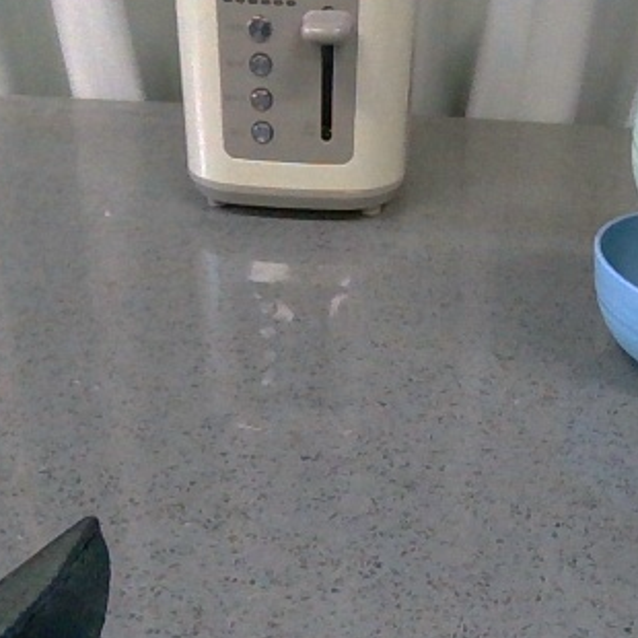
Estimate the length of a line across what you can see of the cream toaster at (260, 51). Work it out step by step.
Real size ≈ 14.1 cm
Opposite edges: (180, 49), (410, 56)
Size in pixels = √((410 − 180)² + (56 − 49)²) = 230 px
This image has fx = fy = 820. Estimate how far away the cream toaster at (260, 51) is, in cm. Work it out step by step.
Distance from the camera = focal length × real size / size in pixels = 820 × 14.1 / 230 = 50.3 cm
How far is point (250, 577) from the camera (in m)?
0.286
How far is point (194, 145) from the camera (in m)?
0.535
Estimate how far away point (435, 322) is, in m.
0.446
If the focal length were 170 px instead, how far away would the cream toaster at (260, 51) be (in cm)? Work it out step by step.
Distance from the camera = focal length × real size / size in pixels = 170 × 14.1 / 230 = 10.4 cm
